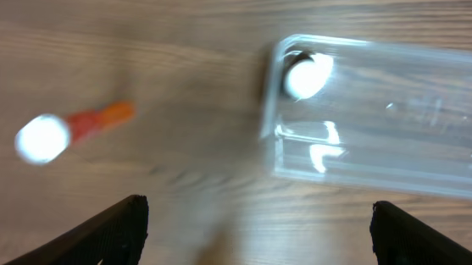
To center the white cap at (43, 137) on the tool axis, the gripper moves 176 mm to the left and 44 mm down.
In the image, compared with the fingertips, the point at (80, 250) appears lower.
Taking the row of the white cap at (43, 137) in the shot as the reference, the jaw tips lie below it.
